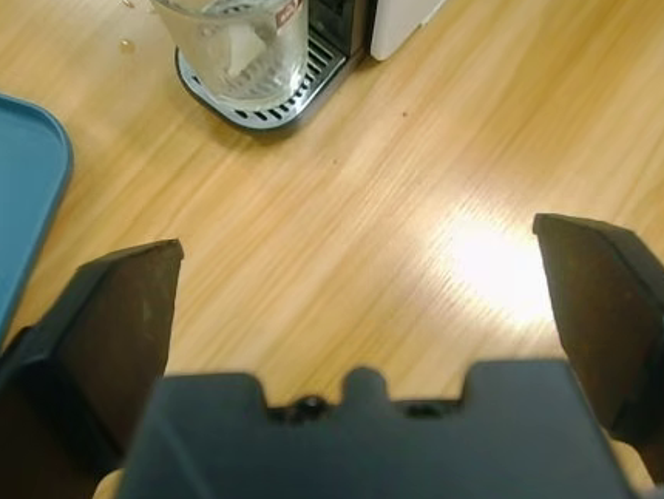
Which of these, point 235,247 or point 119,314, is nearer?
point 119,314

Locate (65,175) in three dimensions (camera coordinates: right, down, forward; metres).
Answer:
(-0.155, -0.043, 0.276)

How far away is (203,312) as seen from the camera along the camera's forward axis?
0.892 feet

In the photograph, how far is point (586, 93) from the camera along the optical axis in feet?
1.01

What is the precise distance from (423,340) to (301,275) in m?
0.08

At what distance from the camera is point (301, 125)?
28.9cm

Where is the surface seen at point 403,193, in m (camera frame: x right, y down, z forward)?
(0.046, -0.035, 0.290)

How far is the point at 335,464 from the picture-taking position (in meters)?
0.05

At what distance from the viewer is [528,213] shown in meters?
0.29

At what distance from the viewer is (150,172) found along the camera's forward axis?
28.7 cm

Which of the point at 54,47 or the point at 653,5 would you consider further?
the point at 653,5

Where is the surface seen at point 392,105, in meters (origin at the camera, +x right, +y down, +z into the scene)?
(0.040, -0.093, 0.302)

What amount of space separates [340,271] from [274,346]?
60 mm

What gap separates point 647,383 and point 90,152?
0.997ft

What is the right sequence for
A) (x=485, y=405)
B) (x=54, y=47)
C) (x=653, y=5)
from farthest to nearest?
(x=653, y=5) → (x=54, y=47) → (x=485, y=405)

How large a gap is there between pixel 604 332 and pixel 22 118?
0.33 metres

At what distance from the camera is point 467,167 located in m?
0.29

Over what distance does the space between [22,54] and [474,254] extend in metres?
0.31

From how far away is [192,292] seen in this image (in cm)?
27.4

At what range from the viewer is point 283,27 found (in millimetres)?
209

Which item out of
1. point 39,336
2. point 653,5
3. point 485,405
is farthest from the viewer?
point 653,5

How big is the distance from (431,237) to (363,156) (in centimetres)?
6.7
